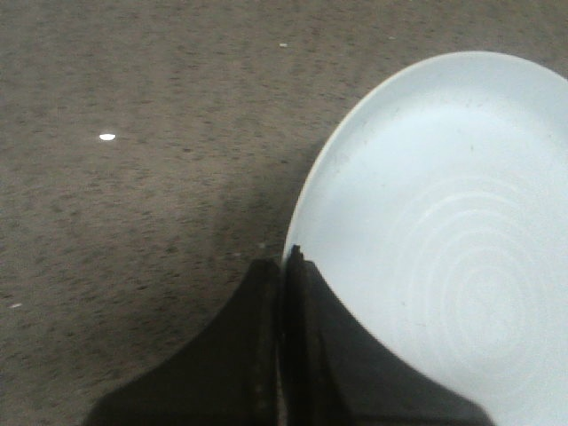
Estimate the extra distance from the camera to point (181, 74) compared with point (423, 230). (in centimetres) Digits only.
11.6

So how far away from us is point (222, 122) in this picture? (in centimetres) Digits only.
28.1

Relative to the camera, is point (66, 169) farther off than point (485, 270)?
Yes

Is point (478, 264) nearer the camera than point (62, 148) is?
Yes

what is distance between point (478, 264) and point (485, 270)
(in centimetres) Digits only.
0.4

